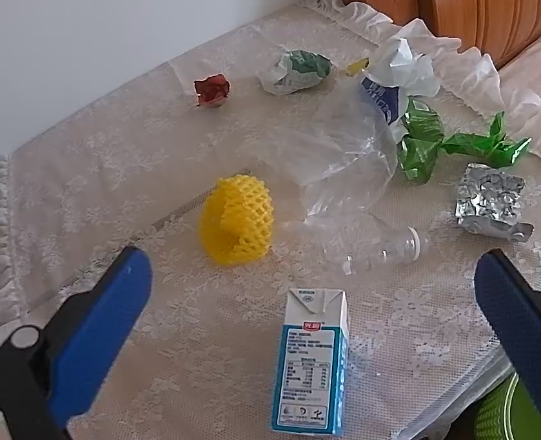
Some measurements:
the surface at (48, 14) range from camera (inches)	17.5
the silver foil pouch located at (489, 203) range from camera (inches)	14.2
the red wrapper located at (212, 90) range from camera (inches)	19.1
